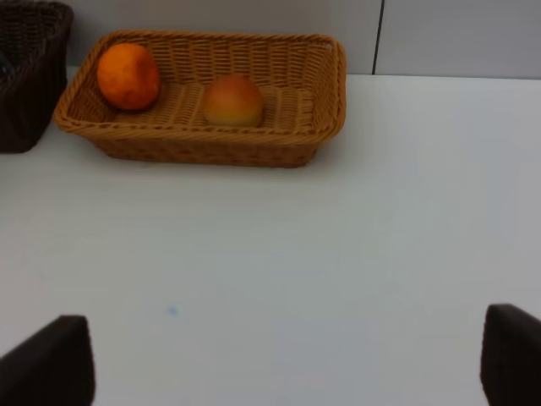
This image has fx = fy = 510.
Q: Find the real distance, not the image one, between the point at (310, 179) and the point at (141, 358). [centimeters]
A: 24.4
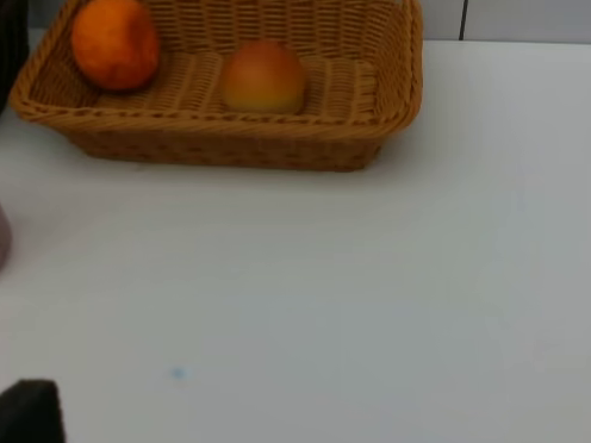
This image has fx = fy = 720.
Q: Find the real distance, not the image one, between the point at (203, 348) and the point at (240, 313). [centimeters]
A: 3.3
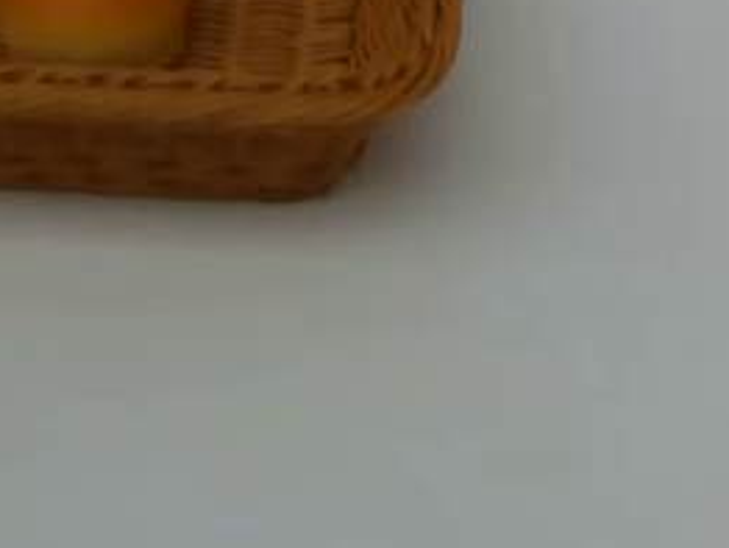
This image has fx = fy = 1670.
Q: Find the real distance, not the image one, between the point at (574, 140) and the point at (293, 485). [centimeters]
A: 17.5
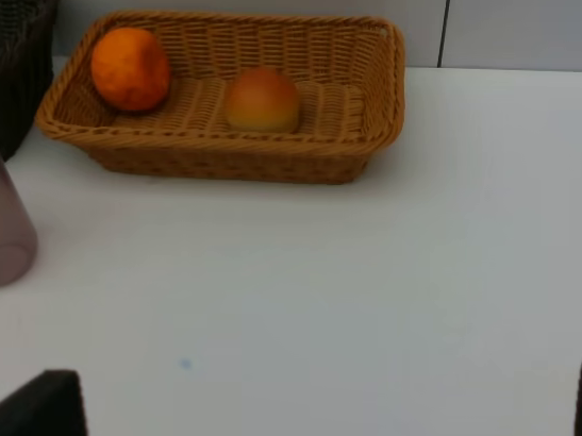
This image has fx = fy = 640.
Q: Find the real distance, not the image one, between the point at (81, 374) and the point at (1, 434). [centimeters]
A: 35.7
